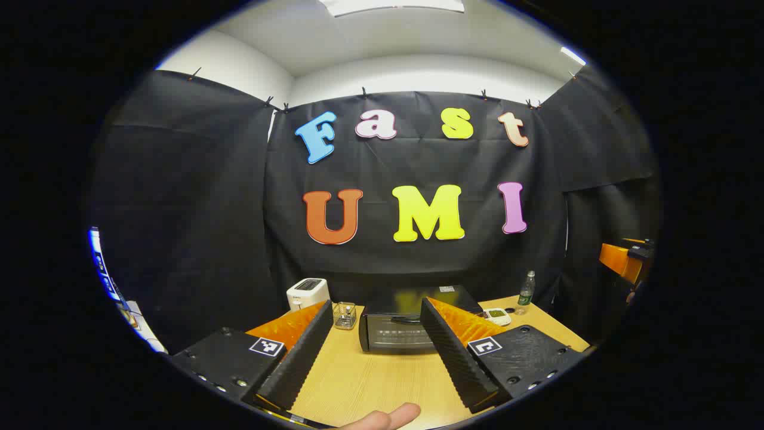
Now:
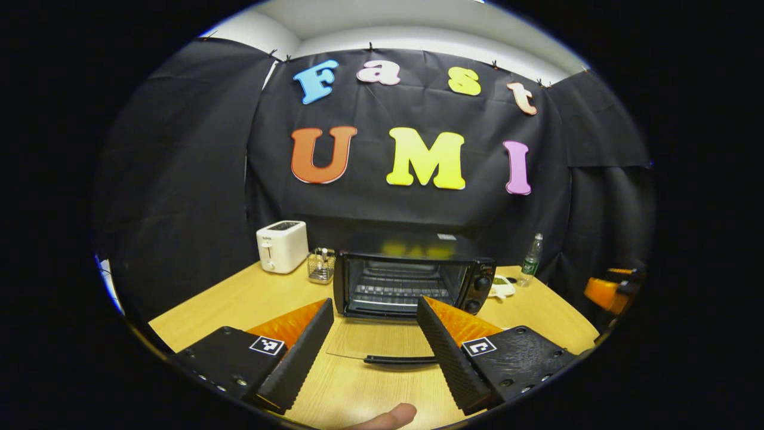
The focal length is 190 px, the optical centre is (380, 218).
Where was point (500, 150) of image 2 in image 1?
[495, 193]
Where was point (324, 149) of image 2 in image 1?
[335, 212]
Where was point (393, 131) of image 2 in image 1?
[395, 191]
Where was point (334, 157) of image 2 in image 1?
[345, 220]
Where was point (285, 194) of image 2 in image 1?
[304, 254]
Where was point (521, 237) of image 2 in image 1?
[520, 270]
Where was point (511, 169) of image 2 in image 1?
[507, 210]
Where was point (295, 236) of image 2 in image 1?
[320, 293]
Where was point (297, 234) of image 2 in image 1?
[321, 291]
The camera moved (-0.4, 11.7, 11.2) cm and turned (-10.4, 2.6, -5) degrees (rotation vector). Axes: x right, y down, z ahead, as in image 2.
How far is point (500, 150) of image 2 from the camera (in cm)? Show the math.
In image 1: (495, 193)
Lens distortion: too large to triangulate
Depth by eye ~ 69.8 cm
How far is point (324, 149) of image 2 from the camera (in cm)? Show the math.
In image 1: (335, 212)
Lens distortion: too large to triangulate
Depth by eye ~ 74.9 cm
